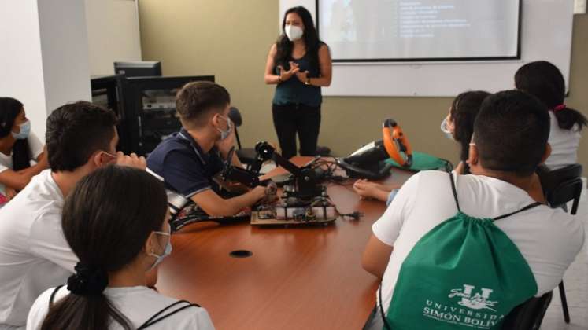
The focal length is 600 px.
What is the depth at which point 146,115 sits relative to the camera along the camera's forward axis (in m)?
3.59

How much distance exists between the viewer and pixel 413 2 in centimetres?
519

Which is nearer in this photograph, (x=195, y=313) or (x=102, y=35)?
(x=195, y=313)

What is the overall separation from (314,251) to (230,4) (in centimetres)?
445

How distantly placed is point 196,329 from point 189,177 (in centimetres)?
123

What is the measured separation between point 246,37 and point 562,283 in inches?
154

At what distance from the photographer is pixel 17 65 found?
10.7ft

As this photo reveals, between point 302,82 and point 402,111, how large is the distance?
4.26 ft

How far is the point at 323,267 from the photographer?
5.70 feet

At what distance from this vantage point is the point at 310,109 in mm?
4602

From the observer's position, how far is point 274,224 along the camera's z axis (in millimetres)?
2092

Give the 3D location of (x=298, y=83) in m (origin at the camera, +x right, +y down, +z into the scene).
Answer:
(0.04, -0.61, 4.52)

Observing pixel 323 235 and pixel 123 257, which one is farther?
pixel 323 235

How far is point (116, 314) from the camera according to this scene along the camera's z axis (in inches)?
39.7

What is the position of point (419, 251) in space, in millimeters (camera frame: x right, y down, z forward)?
(283, 195, 1361)

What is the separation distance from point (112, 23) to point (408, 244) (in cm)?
503

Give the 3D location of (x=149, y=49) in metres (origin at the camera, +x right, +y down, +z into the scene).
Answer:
(-1.48, -1.19, 6.20)

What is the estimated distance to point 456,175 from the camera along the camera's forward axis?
57.6 inches

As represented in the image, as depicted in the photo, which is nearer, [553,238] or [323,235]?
[553,238]

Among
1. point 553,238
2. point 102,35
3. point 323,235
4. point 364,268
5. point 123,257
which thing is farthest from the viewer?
point 102,35

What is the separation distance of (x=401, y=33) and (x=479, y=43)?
0.67 meters

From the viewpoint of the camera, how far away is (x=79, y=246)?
103 centimetres

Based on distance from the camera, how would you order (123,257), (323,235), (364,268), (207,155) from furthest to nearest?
(207,155), (323,235), (364,268), (123,257)
